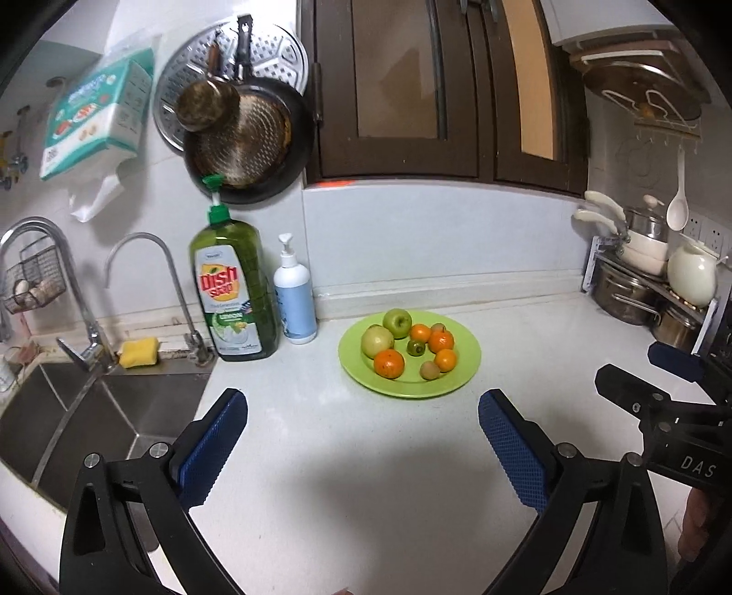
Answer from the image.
Using depth, how far is the green apple at pixel <397, 322> from the small green fruit at pixel <417, 348>?
Answer:
56 mm
Using depth, how far is the green dish soap bottle at pixel <234, 293> from the yellow-green apple at pixel <378, 341>?
Answer:
220 mm
Using depth, how far is the brown kiwi-like fruit at pixel <429, 370> from the lime green plate at pixel <465, 366>?
Answer:
57 mm
Using depth, how far is the yellow sponge at pixel <138, 353> from the white pump bottle at pixel <294, 298>?
Answer:
361 mm
Using depth, how far is the surface at <399, 118> from the surface at <341, 468>?
Answer:
603 mm
Using depth, how far is the surface at <420, 229> from the surface at <266, 220>?
Answer:
282 mm
